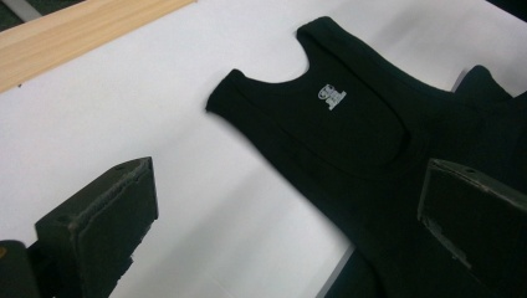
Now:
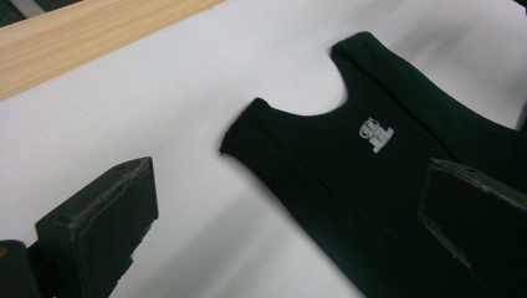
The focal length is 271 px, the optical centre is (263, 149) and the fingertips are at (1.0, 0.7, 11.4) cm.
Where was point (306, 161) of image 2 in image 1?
[274, 116]
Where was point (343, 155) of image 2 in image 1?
[304, 112]
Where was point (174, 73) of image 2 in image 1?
[167, 53]
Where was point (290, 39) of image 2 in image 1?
[263, 24]
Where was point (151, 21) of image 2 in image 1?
[147, 14]
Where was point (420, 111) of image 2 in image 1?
[369, 78]
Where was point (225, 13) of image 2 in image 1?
[208, 5]
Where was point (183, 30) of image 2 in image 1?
[174, 19]
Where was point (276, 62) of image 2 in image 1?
[251, 42]
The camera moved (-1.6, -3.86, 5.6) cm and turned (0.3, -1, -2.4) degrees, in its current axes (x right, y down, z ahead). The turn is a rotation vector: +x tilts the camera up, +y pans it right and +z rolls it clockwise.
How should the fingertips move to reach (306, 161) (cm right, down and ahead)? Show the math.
Match in image 1: (274, 116)
Lens distortion: small
Without the rotation = (274, 116) rotated by (-0.3, 1, 2.4) degrees = (280, 118)
Parallax in y = 118 - 161 = -43 px
Pixels from centre = 118 - 149 = -31 px
Depth = (focal length × move down - pixels from centre × move ahead) / parallax = (271 × (-3.86) - (-31) × 5.6) / (-43) = (-1046.06 - (-173.6)) / (-43) = -872.46 / (-43) = 20.3 cm
Right of the camera = (x - centre x) × depth / focal length = (306 - 263) × 20.3 / 271 = 3.2 cm
Down from the camera = (y - centre y) × depth / focal length = (161 - 149) × 20.3 / 271 = 0.9 cm
Offset = (right, down, depth) - fingertips = (3.2, 0.9, 20.3) - (1.0, 0.7, 11.4) = (2.2, 0.2, 8.9) cm
Would closing now pinch that exact spot? no
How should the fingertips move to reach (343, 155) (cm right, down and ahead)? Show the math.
Match in image 1: (304, 112)
Lens distortion: small
Without the rotation = (304, 112) rotated by (-0.3, 1, 2.4) degrees = (310, 115)
Parallax in y = 115 - 155 = -40 px
Pixels from centre = 115 - 149 = -34 px
Depth = (focal length × move down - pixels from centre × move ahead) / parallax = (271 × (-3.86) - (-34) × 5.6) / (-40) = (-1046.06 - (-190.4)) / (-40) = -855.66 / (-40) = 21.4 cm
Right of the camera = (x - centre x) × depth / focal length = (343 - 263) × 21.4 / 271 = 6.3 cm
Down from the camera = (y - centre y) × depth / focal length = (155 - 149) × 21.4 / 271 = 0.5 cm
Offset = (right, down, depth) - fingertips = (6.3, 0.5, 21.4) - (1.0, 0.7, 11.4) = (5.3, -0.2, 10.0) cm
Would closing now pinch that exact spot? no
